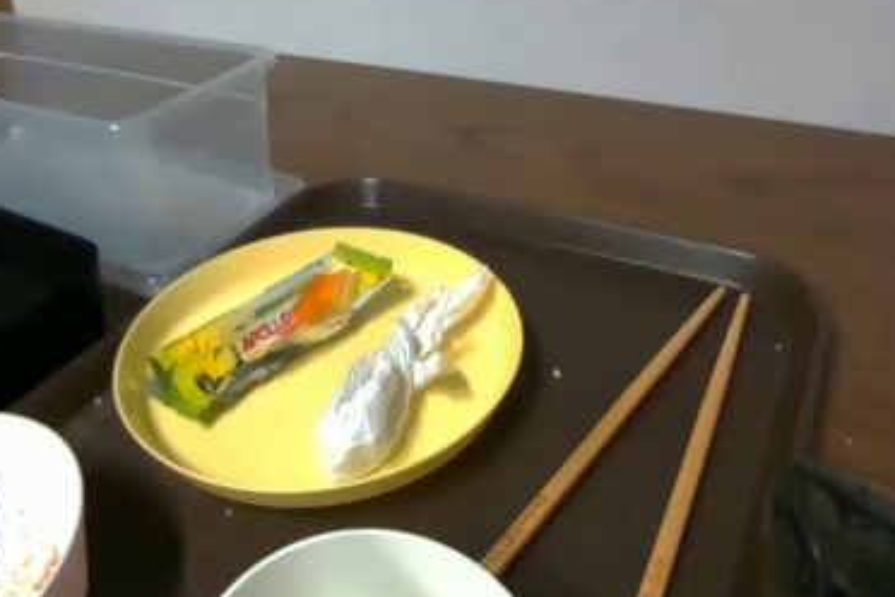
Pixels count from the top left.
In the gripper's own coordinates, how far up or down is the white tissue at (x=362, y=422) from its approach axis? down by 0.11 m
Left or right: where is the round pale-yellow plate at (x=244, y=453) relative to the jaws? left
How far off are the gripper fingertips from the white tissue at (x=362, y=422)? 0.20 m
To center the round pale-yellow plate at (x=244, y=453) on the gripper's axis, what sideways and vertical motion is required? left by 0.05 m and down by 0.14 m
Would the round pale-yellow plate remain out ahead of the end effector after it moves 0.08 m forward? yes
